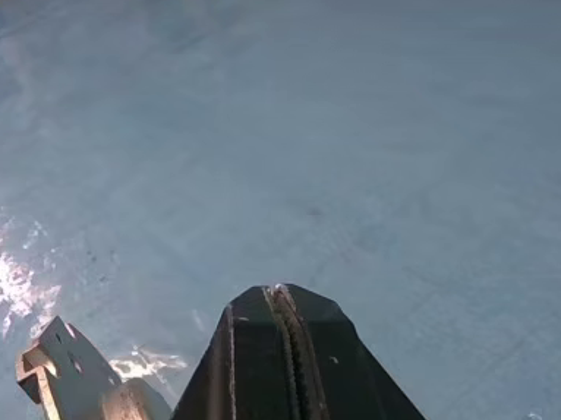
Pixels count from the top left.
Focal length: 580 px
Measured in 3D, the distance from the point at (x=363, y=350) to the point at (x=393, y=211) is 21.7 centimetres.
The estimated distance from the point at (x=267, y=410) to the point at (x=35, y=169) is 37.0 centimetres.
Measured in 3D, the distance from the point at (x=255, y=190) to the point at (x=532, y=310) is 15.2 centimetres.
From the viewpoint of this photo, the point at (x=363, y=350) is 7.9 centimetres away.
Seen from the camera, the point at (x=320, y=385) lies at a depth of 7.0 centimetres.
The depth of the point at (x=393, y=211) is 29.1 centimetres.
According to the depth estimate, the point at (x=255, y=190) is 32.5 centimetres from the camera.
